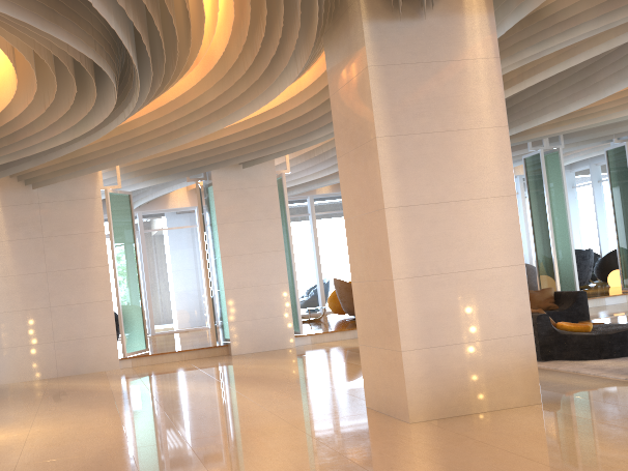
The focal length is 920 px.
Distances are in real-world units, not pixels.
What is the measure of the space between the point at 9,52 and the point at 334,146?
9162mm

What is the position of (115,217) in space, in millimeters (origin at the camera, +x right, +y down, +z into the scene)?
(-3791, -336, 17385)

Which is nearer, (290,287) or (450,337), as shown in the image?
(450,337)

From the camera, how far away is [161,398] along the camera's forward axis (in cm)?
1175

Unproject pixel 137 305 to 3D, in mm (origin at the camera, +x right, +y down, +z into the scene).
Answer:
(-3458, 1379, 17803)

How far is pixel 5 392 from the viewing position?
1476cm

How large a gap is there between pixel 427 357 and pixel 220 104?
209 inches

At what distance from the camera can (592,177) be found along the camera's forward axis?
1033 inches

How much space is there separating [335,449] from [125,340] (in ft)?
35.1

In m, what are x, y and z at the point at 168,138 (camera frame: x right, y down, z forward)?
(-2.18, -1.45, 13.66)

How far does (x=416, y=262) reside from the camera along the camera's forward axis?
8.07 meters

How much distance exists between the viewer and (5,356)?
54.0 feet

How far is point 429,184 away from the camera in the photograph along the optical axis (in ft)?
26.7

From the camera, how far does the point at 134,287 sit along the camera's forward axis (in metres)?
17.8

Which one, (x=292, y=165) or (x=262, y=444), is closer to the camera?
(x=262, y=444)

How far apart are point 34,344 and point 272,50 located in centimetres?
934

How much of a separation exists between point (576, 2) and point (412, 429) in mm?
4655

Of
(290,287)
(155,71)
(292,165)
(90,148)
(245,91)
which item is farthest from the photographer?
(292,165)

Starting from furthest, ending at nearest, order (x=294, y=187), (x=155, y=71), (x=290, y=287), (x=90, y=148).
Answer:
(x=294, y=187) > (x=290, y=287) > (x=90, y=148) > (x=155, y=71)

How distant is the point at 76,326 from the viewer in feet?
55.2

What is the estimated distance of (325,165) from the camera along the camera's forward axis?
1982 centimetres

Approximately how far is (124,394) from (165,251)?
40.4 feet

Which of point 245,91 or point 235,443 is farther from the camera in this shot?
point 245,91
